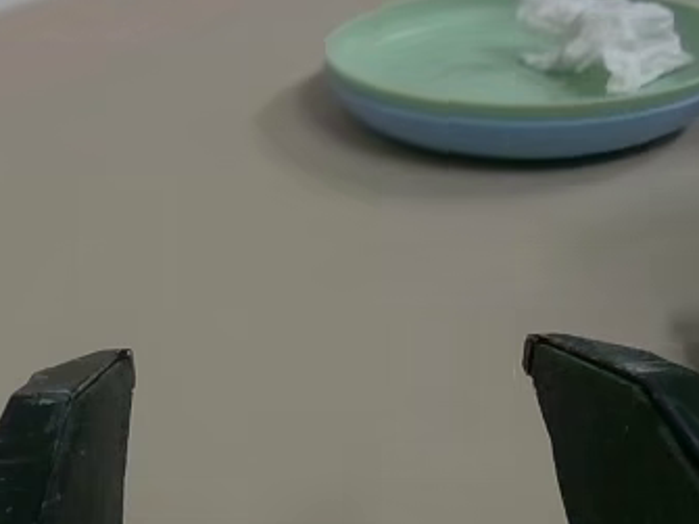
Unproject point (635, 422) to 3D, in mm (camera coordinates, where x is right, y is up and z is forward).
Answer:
(27, -15, 80)

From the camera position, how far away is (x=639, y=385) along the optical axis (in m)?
0.080

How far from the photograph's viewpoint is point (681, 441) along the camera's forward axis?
0.240 ft

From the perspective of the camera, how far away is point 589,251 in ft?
0.957

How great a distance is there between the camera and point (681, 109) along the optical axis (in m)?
0.349

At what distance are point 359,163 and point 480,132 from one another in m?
0.052

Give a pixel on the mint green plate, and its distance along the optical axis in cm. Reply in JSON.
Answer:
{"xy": [460, 49], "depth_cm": 45.8}

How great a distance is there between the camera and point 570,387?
0.312 ft

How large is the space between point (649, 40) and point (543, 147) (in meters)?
0.098

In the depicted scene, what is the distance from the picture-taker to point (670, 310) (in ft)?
0.856

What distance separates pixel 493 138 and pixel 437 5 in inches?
6.83

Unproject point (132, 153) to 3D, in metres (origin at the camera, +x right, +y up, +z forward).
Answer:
(-0.103, 0.052, 0.382)

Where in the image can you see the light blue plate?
(520,130)

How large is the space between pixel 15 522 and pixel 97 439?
0.017 metres

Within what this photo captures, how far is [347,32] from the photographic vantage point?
449mm

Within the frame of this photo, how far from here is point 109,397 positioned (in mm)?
84
